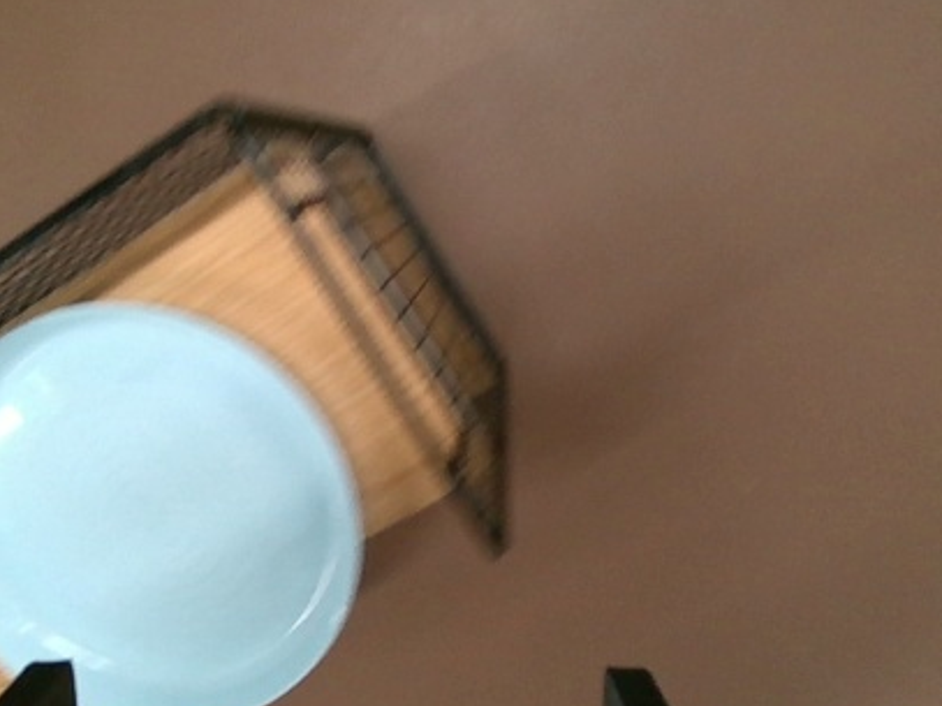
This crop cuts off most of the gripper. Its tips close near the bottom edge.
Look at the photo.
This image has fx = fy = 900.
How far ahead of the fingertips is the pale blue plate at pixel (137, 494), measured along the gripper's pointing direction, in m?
0.206 m forward.
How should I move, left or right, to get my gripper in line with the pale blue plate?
For the pale blue plate, it's left.
